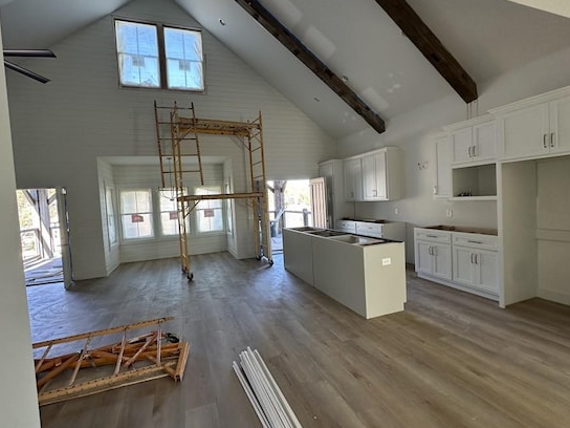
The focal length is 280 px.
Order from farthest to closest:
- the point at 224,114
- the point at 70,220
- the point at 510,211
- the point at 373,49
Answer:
the point at 224,114
the point at 70,220
the point at 373,49
the point at 510,211

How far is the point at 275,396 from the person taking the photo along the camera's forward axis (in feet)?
6.95

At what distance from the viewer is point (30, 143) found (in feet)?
17.2

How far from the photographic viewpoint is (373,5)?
4.02 meters

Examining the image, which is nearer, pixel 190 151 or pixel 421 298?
pixel 421 298

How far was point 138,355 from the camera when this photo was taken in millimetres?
2682

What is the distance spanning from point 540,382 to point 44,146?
7.94m

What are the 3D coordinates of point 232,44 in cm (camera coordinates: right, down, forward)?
(-128, -403, 656)

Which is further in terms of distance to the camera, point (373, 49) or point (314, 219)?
point (314, 219)

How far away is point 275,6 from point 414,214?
468 centimetres

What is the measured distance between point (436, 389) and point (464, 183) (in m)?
3.50

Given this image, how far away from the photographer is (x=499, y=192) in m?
3.71

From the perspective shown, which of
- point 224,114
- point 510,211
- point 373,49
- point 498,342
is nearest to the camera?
point 498,342

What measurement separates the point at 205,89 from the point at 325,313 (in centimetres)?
574

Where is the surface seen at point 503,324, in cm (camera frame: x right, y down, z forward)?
(244, 124, 329)

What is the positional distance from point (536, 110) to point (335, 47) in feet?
10.4

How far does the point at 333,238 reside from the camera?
421cm

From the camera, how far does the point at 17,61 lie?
4.96 m

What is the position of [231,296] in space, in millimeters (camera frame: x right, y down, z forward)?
(-875, 1311, 4425)

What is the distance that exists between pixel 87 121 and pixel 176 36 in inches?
113

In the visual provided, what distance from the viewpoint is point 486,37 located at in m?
3.71

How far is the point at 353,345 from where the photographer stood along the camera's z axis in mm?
2911

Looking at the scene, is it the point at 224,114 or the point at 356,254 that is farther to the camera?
the point at 224,114
